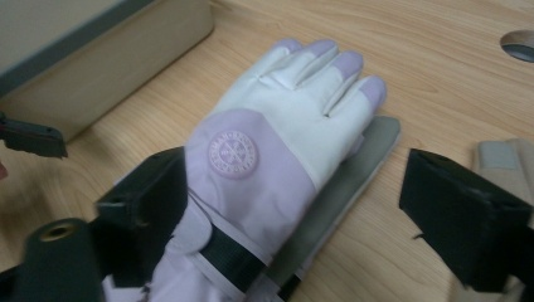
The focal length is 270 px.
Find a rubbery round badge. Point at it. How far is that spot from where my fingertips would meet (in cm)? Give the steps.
Where the fingertips would meet: pixel (288, 166), depth ≈ 11.2 cm
Rubbery round badge: pixel (232, 154), depth ≈ 15.7 cm
Forward = object depth − fingertip depth = 15.7 − 11.2 = 4.5 cm
Right of the fingertips ≈ -2.8 cm
Down from the fingertips ≈ -0.5 cm
Distance = √(forward² + right² + down²) = √(4.5² + (-2.8)² + (-0.5)²) = 5.3 cm
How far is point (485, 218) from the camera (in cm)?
6.1
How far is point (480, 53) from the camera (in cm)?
26.8
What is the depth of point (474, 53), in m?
0.269
